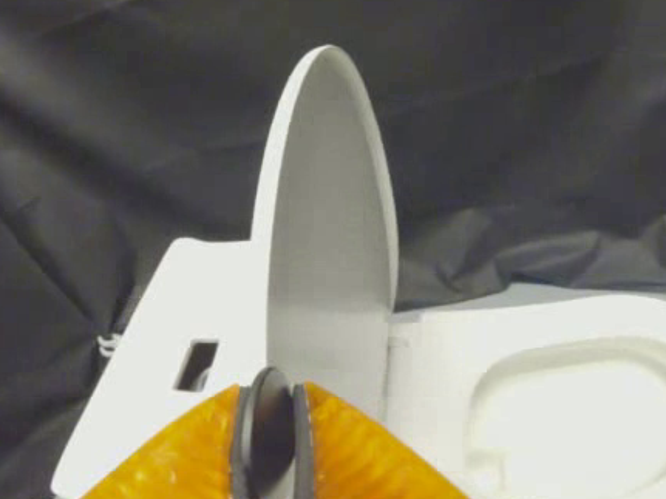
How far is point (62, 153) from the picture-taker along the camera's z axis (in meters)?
0.988

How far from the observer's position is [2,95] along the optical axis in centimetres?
81.8

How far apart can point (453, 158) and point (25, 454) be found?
1.308 m

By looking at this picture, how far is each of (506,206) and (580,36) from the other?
46.1cm

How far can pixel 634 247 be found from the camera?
3.443 ft

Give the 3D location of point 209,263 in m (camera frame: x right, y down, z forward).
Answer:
(-0.130, 0.018, 0.516)

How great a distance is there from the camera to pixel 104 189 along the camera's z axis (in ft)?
3.540

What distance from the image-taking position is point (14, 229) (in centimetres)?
104.2

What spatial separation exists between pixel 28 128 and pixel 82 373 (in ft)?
2.515

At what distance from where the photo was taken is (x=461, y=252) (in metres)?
1.174

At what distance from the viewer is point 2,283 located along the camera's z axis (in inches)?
40.34

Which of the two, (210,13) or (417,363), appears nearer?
(417,363)

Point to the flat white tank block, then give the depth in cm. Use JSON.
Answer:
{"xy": [172, 357], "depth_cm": 42.3}

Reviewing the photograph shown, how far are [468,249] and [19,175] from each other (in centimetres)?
109.1

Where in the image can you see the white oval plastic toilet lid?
(331,226)

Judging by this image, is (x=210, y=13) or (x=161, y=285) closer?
(x=161, y=285)

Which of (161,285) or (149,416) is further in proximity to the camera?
(161,285)

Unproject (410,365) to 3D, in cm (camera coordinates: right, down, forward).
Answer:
(9.1, 15.5, 56.1)

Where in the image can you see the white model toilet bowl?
(589,411)

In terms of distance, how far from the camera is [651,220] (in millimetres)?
987
